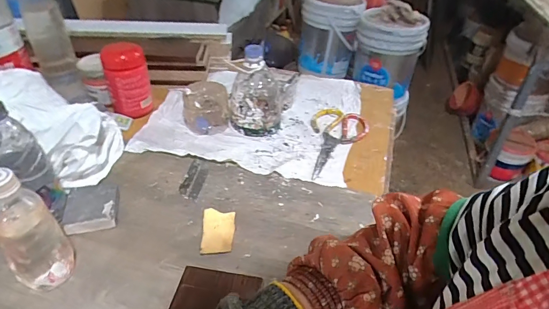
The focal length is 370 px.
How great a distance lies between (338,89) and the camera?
0.86m

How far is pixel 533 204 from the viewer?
0.25 m

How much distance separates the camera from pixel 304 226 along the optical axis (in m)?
0.56

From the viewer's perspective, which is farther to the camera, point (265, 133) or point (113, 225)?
point (265, 133)

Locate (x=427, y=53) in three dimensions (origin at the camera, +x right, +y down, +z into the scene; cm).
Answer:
(67.5, -44.4, 164.4)

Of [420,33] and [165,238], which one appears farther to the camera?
[420,33]

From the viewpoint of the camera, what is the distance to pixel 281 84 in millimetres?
804

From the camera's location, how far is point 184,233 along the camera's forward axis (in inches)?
21.42

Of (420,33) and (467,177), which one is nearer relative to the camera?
(420,33)

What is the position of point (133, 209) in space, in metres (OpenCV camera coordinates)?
(-0.219, 0.086, 0.579)

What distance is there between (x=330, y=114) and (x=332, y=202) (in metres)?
0.26

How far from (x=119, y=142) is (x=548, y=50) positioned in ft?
4.46

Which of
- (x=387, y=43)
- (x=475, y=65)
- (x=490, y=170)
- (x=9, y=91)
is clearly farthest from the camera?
(x=475, y=65)

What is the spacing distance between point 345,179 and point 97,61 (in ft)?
1.92

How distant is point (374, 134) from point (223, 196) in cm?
33.2

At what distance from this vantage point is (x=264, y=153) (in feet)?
2.30

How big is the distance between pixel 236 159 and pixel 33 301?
0.37 metres

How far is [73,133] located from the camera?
1.994ft

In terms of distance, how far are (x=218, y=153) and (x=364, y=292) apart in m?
0.45

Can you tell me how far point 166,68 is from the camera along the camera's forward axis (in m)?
0.88

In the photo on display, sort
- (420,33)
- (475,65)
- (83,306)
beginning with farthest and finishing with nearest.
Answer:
1. (475,65)
2. (420,33)
3. (83,306)

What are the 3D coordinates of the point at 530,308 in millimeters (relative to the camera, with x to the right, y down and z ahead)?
(147, 89, 215)

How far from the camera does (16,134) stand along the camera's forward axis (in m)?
0.48
